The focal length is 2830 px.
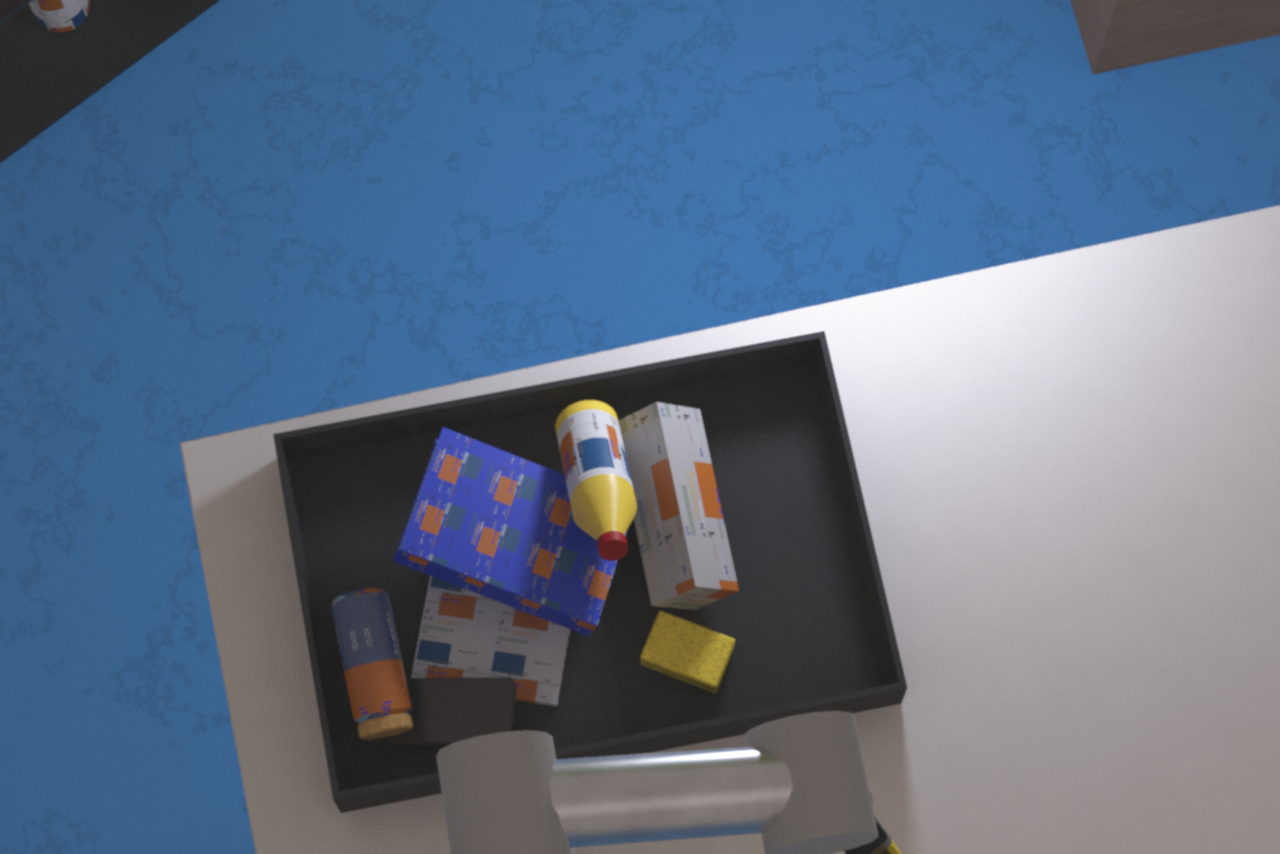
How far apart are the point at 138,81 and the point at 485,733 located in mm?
1417

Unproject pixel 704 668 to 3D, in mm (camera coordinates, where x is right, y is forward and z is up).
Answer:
(68, 2958, -253)

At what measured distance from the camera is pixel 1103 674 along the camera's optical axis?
2.99 meters

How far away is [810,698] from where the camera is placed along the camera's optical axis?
298.4 cm

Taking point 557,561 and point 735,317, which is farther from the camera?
point 735,317

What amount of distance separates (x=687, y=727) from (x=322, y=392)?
1.09 metres

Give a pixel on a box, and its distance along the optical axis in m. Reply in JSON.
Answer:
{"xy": [677, 507], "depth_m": 2.955}

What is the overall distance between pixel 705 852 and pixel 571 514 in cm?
37.8

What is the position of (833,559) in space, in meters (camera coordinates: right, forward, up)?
(0.208, 3.032, -0.142)

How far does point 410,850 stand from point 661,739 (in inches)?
11.30

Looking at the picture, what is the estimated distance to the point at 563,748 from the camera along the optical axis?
2.90 meters

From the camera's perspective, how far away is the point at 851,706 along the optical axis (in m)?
2.95

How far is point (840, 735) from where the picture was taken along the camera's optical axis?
2.38m

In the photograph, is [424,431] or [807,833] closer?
[807,833]

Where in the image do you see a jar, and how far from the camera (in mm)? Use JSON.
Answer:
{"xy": [372, 663], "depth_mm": 2903}

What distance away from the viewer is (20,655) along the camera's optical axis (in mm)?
3705

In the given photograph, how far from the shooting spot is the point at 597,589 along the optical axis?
115.75 inches

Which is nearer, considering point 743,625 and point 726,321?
point 743,625

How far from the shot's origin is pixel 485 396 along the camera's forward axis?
3.02 metres
